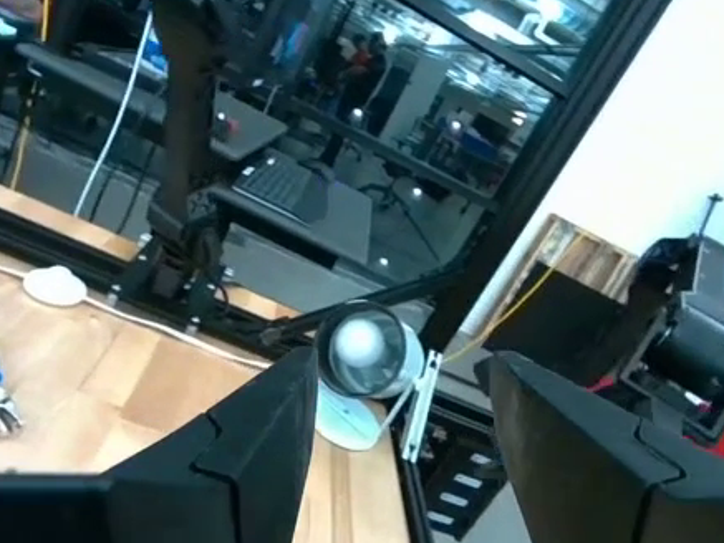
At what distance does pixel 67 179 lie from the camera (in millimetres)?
2704

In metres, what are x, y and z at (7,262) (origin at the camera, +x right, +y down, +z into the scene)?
(-0.443, -0.011, 0.657)

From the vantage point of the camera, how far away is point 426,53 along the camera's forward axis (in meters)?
3.43

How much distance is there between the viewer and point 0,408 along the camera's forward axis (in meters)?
0.46

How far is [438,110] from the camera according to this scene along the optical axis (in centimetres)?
353.7

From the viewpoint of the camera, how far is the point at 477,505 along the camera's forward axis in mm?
874

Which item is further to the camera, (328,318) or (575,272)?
(575,272)

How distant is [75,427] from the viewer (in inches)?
19.46

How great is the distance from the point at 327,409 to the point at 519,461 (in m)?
0.64

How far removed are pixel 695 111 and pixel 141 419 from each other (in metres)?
3.43

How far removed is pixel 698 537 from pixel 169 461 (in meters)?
0.06

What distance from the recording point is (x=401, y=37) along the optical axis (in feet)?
11.12

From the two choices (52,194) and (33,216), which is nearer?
(33,216)

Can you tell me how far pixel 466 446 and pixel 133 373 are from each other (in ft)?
1.66

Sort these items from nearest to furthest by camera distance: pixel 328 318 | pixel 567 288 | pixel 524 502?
pixel 524 502 → pixel 328 318 → pixel 567 288

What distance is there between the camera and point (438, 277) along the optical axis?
28.69 inches

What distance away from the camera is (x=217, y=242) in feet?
2.28

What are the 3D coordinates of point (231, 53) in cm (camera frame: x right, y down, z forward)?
(-12.9, -21.3, 52.4)

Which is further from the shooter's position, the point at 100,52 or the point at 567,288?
the point at 567,288

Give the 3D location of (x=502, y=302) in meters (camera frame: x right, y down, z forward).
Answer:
(0.990, 0.218, 3.799)

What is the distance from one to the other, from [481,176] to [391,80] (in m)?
0.88

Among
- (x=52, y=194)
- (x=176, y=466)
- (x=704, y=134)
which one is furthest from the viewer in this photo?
(x=704, y=134)
